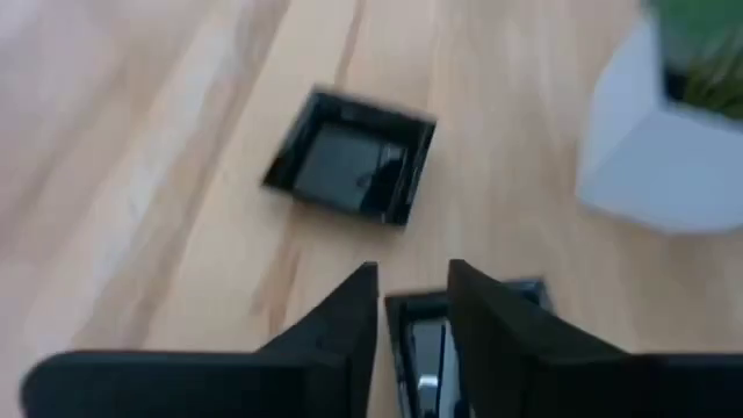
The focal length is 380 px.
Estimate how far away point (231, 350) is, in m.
0.139
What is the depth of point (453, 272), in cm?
9.9
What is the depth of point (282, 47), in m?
0.217
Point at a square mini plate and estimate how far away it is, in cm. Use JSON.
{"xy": [350, 161], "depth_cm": 17.1}
